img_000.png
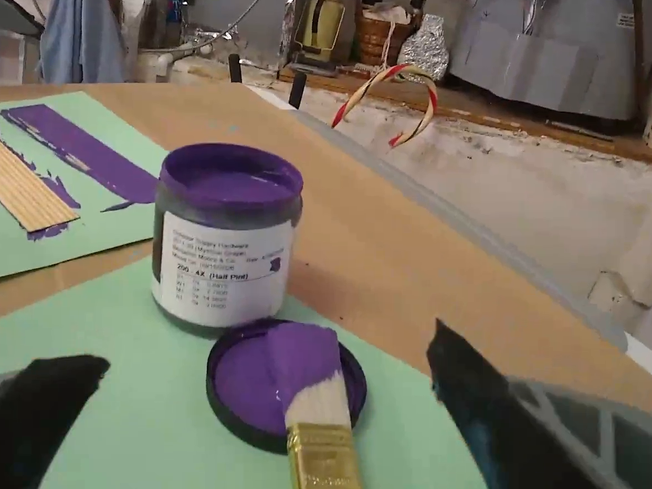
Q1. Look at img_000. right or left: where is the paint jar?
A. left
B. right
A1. A

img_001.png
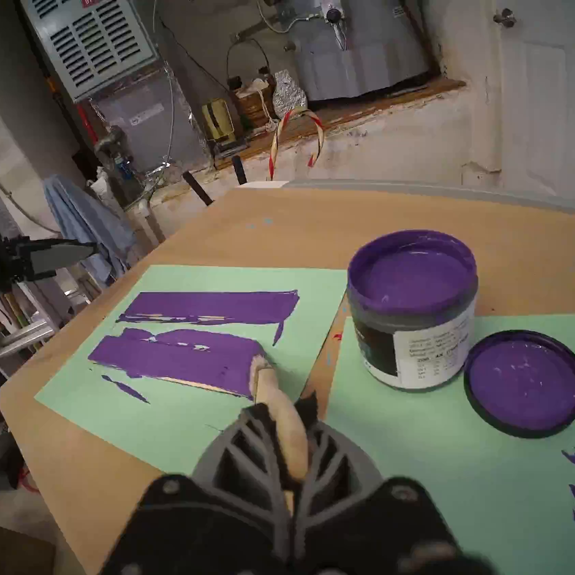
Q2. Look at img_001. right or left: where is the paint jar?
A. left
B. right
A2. B

